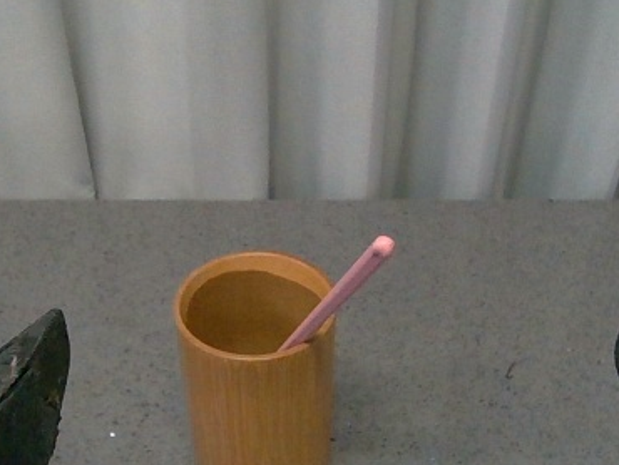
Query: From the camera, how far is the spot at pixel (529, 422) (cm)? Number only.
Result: 44.9
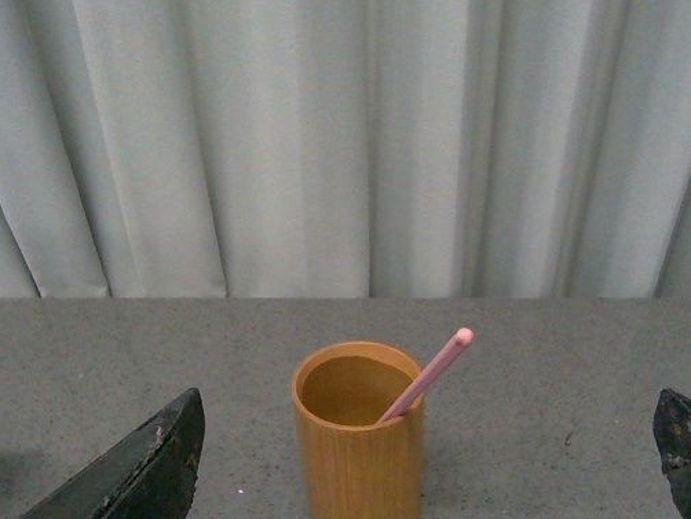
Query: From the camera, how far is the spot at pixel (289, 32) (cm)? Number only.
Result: 51.6
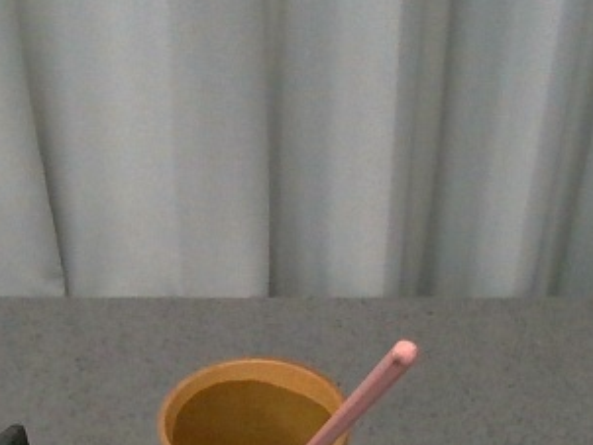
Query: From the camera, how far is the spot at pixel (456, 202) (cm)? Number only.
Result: 68.0
